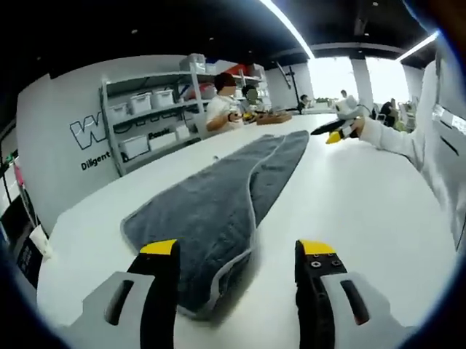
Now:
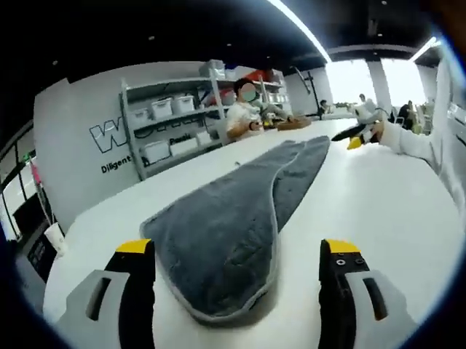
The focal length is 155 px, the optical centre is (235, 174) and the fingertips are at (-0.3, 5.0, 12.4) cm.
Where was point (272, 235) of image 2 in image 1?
[250, 229]
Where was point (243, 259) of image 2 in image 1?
[223, 254]
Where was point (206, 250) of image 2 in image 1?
[185, 245]
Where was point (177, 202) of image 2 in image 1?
[156, 198]
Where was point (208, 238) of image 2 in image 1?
[187, 233]
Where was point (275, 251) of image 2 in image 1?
[253, 245]
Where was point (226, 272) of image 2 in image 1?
[206, 267]
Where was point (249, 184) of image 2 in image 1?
[227, 178]
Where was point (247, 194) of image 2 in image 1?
[226, 188]
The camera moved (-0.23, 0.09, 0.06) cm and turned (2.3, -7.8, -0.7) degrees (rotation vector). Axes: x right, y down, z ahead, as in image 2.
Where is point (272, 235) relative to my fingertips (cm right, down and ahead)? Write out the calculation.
Match in image 1: (250, 229)
Lens distortion: small
Corrected for the turn = (250, 229) rotated by (-2.3, 7.8, 0.7) degrees = (271, 238)
Disparity in y = 238 - 235 = 3 px, too small to triangulate
Depth by eye ≈ 17.5 cm
Right of the camera ≈ 4.4 cm
Down from the camera ≈ 7.5 cm
Offset = (right, down, depth) - fingertips = (4.4, 7.5, 17.5) - (-0.3, 5.0, 12.4) = (4.7, 2.5, 5.1) cm
Between the fingers? no
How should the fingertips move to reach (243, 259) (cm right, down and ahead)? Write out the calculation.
Match in image 1: (223, 254)
Lens distortion: too large to triangulate
Depth by eye ≈ 14.8 cm
Right of the camera ≈ 0.8 cm
Down from the camera ≈ 9.2 cm
Offset = (right, down, depth) - fingertips = (0.8, 9.2, 14.8) - (-0.3, 5.0, 12.4) = (1.1, 4.2, 2.4) cm
Between the fingers? no
